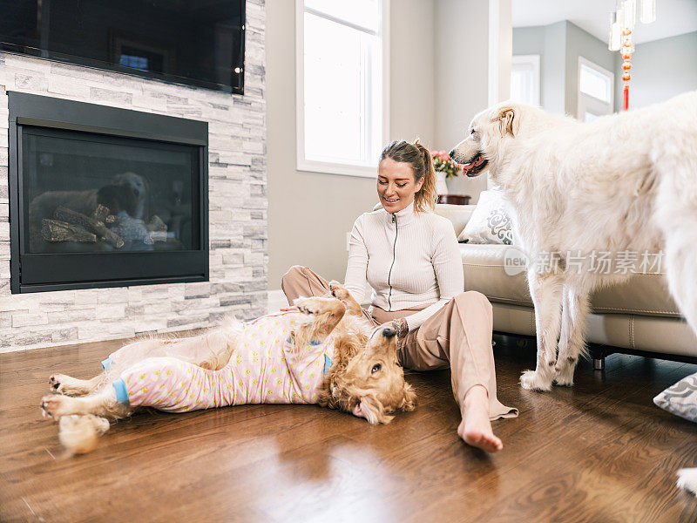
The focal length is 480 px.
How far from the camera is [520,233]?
184 centimetres

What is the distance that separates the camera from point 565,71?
6484 millimetres

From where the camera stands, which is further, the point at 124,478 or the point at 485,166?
the point at 485,166

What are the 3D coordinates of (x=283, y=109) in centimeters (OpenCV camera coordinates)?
(-50, -116, 367)

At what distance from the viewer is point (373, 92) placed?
4.44 metres

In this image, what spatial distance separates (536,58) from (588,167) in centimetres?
598

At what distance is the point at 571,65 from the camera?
6.61 meters

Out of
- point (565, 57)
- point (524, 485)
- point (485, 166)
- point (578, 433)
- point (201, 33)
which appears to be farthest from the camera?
point (565, 57)

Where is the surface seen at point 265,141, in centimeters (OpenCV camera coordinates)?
(-61, -88, 351)

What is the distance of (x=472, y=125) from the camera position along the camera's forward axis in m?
1.97

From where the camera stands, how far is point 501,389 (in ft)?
6.02

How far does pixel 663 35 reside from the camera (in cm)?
711

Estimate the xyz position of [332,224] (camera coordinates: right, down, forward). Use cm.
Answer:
(-14, -31, 406)

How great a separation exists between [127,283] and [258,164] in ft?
4.03

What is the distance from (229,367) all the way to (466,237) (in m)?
1.73

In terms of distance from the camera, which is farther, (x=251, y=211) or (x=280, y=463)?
(x=251, y=211)

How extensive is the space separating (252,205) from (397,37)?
2354 mm

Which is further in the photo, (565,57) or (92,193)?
(565,57)

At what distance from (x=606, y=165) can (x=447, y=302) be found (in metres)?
0.66

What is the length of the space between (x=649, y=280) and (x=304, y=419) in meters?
1.42

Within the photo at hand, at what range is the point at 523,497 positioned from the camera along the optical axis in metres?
1.03

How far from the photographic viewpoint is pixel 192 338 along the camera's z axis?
1585 millimetres

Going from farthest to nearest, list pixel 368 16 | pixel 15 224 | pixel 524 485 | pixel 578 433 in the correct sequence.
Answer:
pixel 368 16 > pixel 15 224 > pixel 578 433 > pixel 524 485
